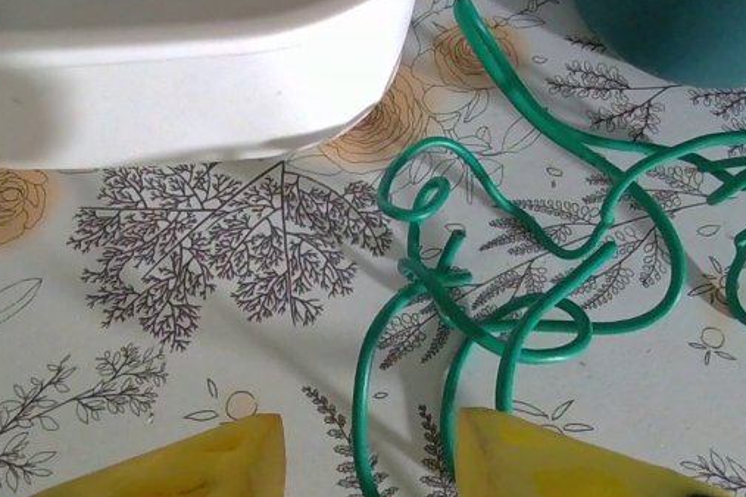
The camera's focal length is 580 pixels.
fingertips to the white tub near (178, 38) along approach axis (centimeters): 3.4
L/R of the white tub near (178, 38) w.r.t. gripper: left
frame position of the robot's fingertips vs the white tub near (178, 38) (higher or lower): lower
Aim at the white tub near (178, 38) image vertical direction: up
